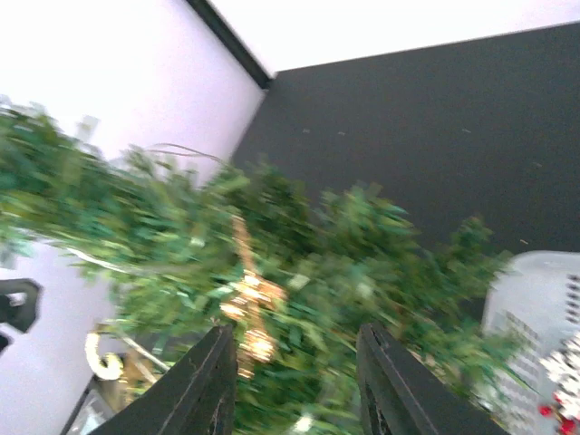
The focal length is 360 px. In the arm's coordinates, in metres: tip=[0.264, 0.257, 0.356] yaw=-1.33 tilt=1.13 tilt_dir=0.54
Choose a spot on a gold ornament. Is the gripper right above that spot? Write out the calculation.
Gold ornament: pixel (256, 290)
Spot straight below the gripper: (487, 422)
Error right in the image ≈ -0.026 m
Error up in the image ≈ 0.025 m
Image right, in the arm's axes = (cos(yaw), sin(yaw)) = (cos(-1.33), sin(-1.33)) = (0.238, -0.971)
Image up, in the arm's axes = (-sin(yaw), cos(yaw)) = (0.971, 0.238)
Move = error right × image right + error up × image up = -0.026 × (0.238, -0.971) + 0.025 × (0.971, 0.238) = (0.018, 0.031) m
Goal = tip + move = (0.264, 0.257) + (0.018, 0.031) = (0.282, 0.288) m
Length of the move = √(0.018² + 0.031²) = 0.036 m
Lined up (within 0.02 m)? 0.036 ≥ 0.02, so no
